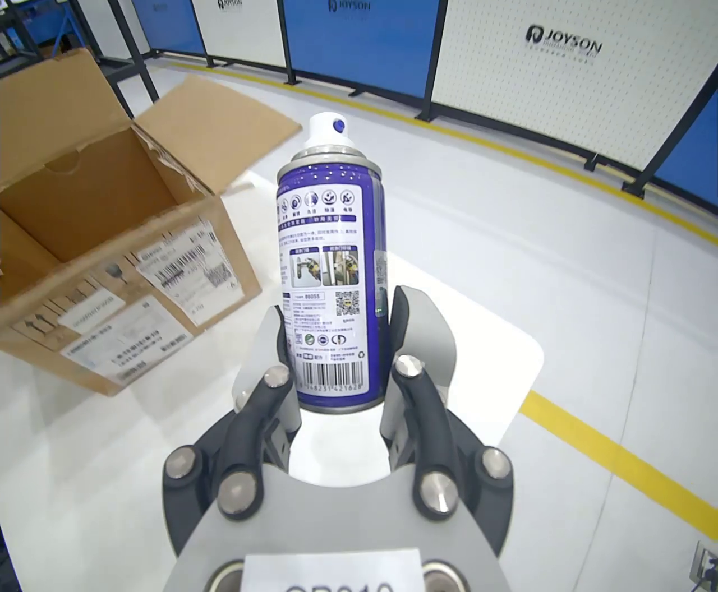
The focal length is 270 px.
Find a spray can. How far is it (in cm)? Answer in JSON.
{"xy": [330, 196], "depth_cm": 9.4}
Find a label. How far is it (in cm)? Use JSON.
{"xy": [123, 348], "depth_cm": 29.2}
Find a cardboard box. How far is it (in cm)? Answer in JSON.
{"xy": [123, 255], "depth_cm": 23.4}
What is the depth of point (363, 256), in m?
0.099
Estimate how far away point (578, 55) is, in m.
1.311
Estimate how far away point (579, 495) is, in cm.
71.0
